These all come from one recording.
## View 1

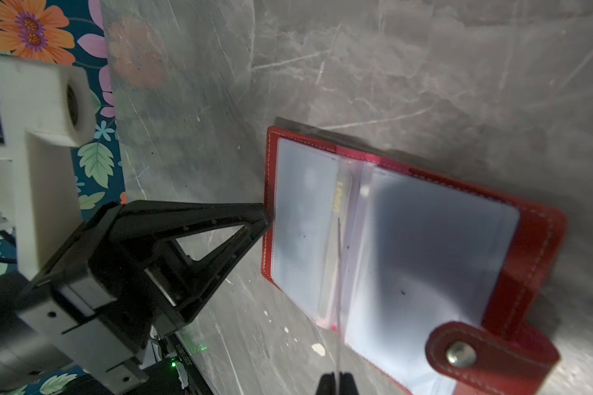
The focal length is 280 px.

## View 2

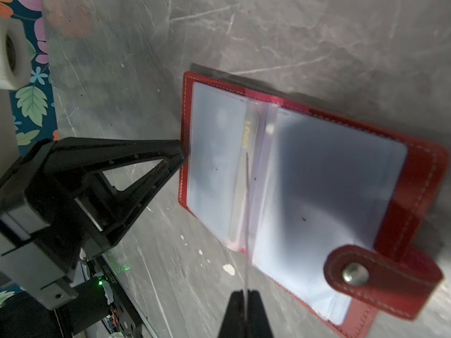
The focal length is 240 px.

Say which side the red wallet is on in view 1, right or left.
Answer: right
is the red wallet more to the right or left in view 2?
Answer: right
